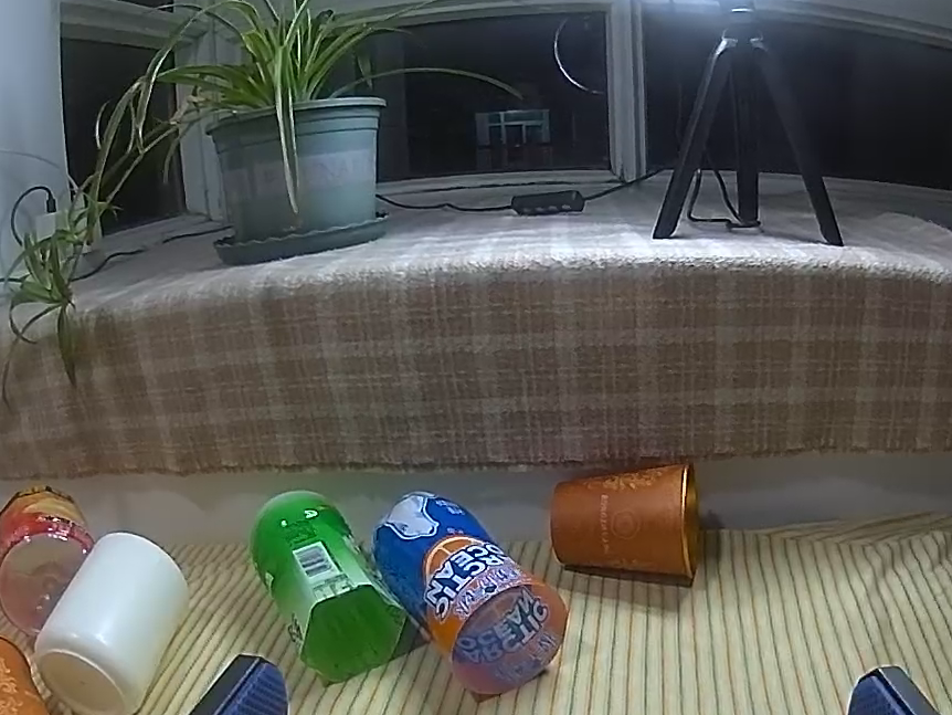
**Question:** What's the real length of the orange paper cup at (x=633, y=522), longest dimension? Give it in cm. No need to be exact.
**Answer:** 9 centimetres

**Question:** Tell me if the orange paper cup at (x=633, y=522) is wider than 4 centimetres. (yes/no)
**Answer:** Yes

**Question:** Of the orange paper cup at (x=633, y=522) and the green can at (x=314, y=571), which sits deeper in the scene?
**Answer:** The orange paper cup

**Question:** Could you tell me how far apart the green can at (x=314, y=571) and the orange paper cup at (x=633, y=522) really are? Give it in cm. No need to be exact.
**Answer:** 18 centimetres

